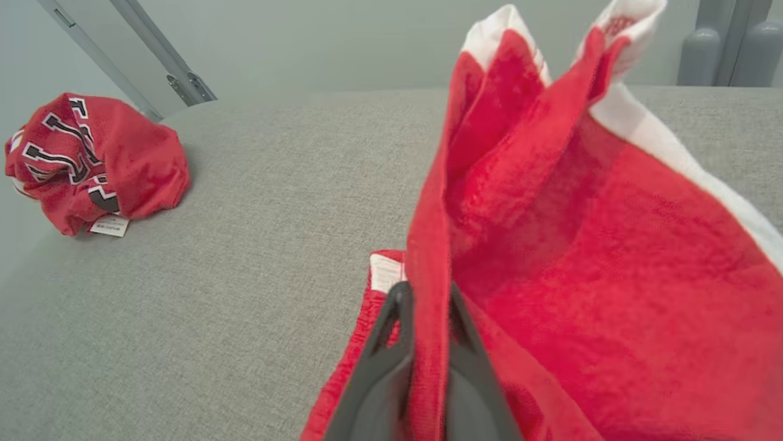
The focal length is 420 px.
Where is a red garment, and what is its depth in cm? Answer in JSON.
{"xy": [95, 161], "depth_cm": 36.1}
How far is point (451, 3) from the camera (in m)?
0.540
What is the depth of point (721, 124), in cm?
22.7
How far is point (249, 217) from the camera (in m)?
0.303
